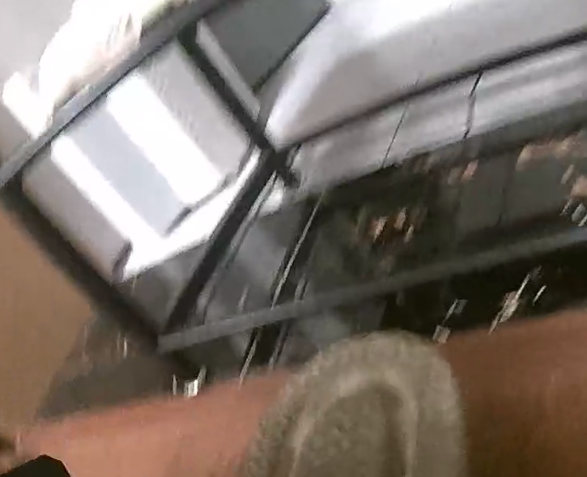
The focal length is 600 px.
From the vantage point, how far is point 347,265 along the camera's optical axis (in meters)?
0.513

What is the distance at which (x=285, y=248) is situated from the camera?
24.03 inches

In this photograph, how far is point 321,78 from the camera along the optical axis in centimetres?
107.6

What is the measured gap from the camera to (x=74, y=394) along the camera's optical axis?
688 mm

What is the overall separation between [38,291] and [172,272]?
21.2 cm

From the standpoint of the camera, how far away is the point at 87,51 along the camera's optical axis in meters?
0.363

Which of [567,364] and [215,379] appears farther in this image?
[215,379]

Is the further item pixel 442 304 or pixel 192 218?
pixel 192 218

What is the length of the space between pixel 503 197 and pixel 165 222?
570 millimetres

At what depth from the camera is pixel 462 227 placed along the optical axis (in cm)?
45.6

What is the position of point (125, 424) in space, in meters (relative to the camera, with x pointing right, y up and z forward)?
(-0.167, -0.168, 0.545)

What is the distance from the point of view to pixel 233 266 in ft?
2.130

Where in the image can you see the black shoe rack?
(508, 249)

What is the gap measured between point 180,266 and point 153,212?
0.549 ft

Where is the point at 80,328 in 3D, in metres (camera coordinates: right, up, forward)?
(-0.314, -0.117, 0.840)

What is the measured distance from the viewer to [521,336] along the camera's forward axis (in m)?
0.333

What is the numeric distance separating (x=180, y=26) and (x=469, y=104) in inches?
16.30

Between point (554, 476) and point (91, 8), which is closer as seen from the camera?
point (554, 476)
